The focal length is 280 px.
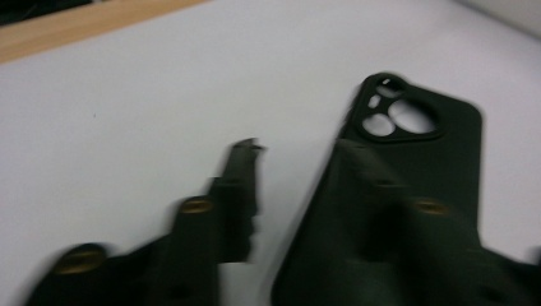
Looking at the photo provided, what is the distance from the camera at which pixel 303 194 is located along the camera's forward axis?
0.147 metres

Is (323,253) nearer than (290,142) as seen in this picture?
Yes

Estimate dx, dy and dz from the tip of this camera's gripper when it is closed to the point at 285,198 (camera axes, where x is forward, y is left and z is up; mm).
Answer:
(32, 2, -16)

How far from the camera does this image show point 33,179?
0.148 meters

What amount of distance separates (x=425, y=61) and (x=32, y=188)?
271 mm

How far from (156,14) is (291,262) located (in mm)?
271

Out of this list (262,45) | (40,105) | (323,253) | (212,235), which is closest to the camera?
(212,235)

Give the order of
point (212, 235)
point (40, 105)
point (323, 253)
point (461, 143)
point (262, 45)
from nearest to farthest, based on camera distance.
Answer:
point (212, 235), point (323, 253), point (461, 143), point (40, 105), point (262, 45)

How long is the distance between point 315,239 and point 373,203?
0.055 meters

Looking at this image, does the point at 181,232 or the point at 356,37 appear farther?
the point at 356,37

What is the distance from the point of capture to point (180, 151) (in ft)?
0.528

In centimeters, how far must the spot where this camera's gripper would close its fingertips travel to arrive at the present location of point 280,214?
3.6

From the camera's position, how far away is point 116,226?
135mm

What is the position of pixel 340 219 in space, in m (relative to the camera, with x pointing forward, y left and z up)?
(0.127, -0.032, -0.031)

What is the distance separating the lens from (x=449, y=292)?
4.8 centimetres

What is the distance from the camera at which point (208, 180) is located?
0.494ft

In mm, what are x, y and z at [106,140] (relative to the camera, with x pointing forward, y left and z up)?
(164, 97, 7)

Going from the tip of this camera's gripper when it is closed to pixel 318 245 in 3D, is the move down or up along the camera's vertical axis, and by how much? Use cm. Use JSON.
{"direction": "down", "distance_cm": 3.3}

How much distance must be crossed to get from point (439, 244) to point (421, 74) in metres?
0.185

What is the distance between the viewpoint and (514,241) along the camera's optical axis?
5.32 inches

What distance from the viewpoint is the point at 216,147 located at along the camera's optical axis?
0.536ft

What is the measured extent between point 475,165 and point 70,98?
25.0 centimetres

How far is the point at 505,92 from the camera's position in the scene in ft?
0.646

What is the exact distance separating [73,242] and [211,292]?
11.7 centimetres

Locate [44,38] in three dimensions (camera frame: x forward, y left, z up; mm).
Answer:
(247, 203, 103)

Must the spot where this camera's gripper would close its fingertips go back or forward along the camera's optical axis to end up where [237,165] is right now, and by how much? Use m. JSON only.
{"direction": "back", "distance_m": 0.026}

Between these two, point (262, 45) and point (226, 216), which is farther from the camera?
point (262, 45)
